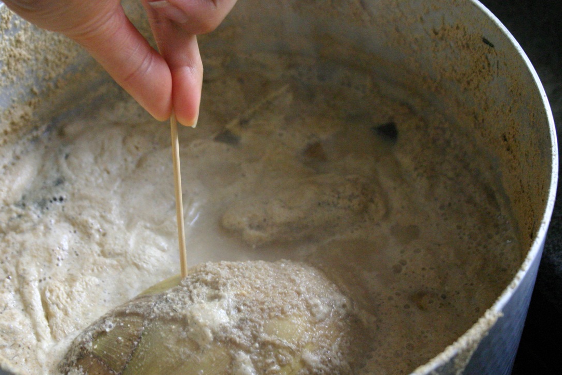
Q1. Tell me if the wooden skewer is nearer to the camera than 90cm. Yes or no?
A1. Yes

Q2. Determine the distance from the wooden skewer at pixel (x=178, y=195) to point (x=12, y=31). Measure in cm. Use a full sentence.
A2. The distance of the wooden skewer at pixel (x=178, y=195) from point (x=12, y=31) is about 12.6cm.

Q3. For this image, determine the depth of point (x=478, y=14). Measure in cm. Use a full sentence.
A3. The distance from the camera to point (x=478, y=14) is 39.1cm.

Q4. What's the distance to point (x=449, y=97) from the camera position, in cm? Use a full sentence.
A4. From the viewpoint of this photo, point (x=449, y=97) is 44.2cm away.

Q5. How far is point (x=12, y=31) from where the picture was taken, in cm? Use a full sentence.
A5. From the viewpoint of this photo, point (x=12, y=31) is 43.5cm away.

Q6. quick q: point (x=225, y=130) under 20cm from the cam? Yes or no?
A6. No

